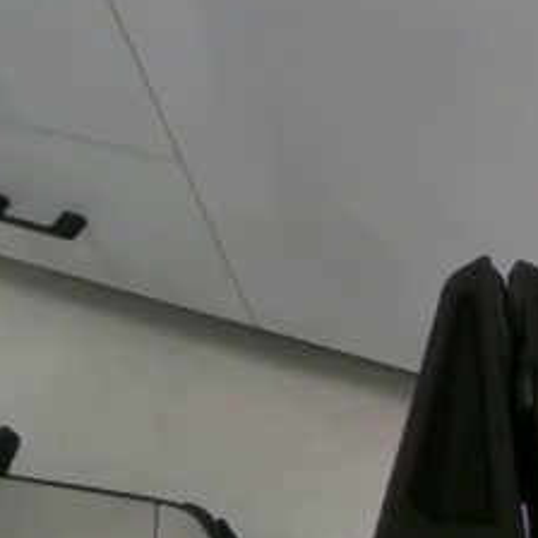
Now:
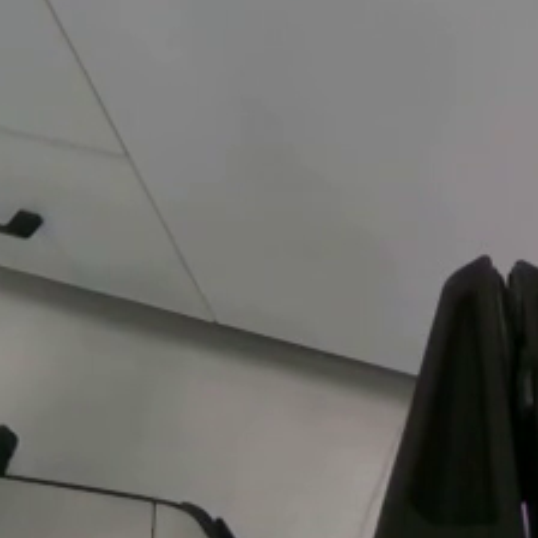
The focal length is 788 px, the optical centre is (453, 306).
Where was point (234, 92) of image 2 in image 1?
[295, 97]
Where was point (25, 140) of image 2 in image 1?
[75, 142]
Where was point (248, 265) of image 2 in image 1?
[294, 270]
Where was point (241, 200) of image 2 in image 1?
[293, 205]
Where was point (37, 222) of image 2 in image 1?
[81, 223]
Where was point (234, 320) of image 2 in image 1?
[274, 325]
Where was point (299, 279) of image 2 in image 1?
[345, 286]
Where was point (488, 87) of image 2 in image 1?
out of view
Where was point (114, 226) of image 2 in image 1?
[159, 229]
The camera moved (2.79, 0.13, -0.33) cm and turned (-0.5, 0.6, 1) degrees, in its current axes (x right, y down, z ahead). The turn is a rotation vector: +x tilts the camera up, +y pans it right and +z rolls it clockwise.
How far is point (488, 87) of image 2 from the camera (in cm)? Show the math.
In image 1: out of view, so can't triangulate
Estimated depth ≈ 36.6 cm
